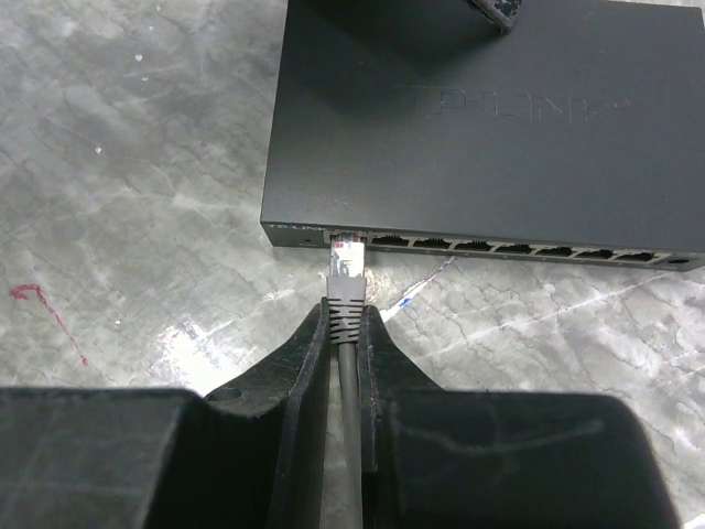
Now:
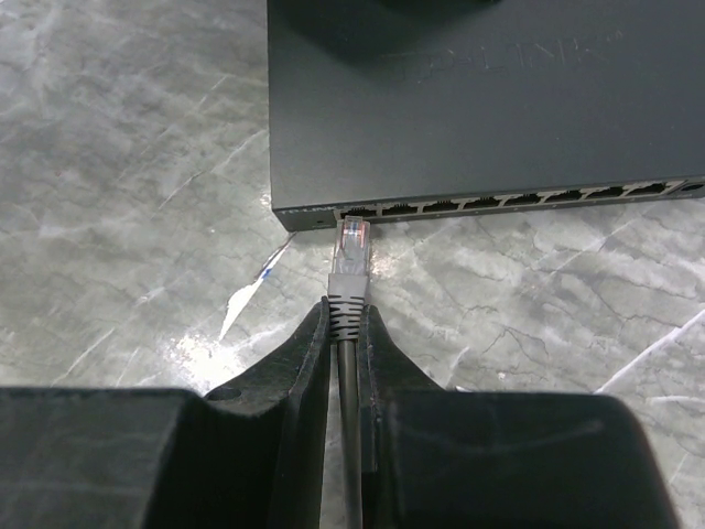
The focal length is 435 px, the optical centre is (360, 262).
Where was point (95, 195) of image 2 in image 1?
[238, 176]
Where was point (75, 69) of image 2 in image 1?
[242, 45]
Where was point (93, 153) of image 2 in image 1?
[244, 133]
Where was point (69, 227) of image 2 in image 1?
[205, 202]
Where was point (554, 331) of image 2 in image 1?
[685, 433]
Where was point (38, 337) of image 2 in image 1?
[149, 309]
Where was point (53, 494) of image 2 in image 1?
on the gripper
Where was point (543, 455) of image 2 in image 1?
on the gripper
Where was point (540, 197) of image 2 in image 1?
moved
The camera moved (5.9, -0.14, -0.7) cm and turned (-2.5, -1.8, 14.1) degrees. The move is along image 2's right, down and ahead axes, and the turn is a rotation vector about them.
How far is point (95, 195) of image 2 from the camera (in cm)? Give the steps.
Same point in image 1: (238, 176)
Lens distortion: small
Corrected for the turn = (238, 176) rotated by (2.5, 1.8, -14.1) degrees = (232, 188)
Parallax in x = 232 − 95 = 137 px
Pixels from centre = 232 − 360 = -128 px
Depth = (focal length × move right − pixels from centre × move ahead) / parallax = (435 × 5.9 − (-128) × (-0.7)) / 137 = (2566.5 − 89.6) / 137 = 2476.9 / 137 = 18.1 cm
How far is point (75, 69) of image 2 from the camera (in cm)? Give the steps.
Same point in image 1: (242, 45)
Lens distortion: small
Corrected for the turn = (242, 45) rotated by (2.5, 1.8, -14.1) degrees = (202, 58)
Parallax in x = 202 − 75 = 127 px
Pixels from centre = 202 − 360 = -158 px
Depth = (focal length × move right − pixels from centre × move ahead) / parallax = (435 × 5.9 − (-158) × (-0.7)) / 127 = (2566.5 − 110.6) / 127 = 2455.9 / 127 = 19.3 cm
